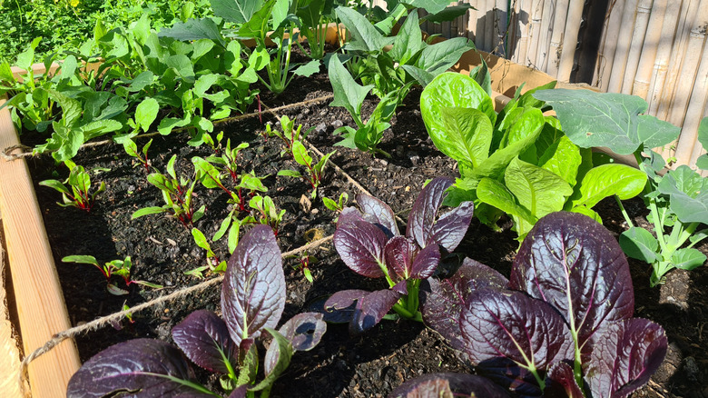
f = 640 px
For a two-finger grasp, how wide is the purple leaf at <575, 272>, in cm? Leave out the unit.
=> 11.0
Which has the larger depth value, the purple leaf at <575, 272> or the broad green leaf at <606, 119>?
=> broad green leaf
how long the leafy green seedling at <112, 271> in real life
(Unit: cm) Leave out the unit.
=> 10.9
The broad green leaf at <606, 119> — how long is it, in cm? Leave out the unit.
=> 15.1
